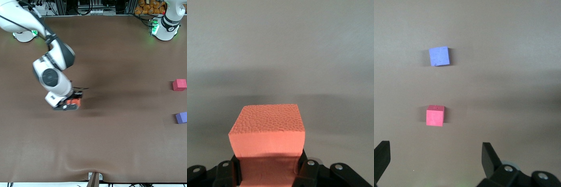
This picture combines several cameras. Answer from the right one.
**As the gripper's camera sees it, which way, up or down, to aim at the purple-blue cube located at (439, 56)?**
up

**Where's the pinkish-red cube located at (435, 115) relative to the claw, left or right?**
left

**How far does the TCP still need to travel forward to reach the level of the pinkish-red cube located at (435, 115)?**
approx. 39.1 centimeters

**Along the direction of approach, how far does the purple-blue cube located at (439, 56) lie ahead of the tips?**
approx. 36.6 centimeters

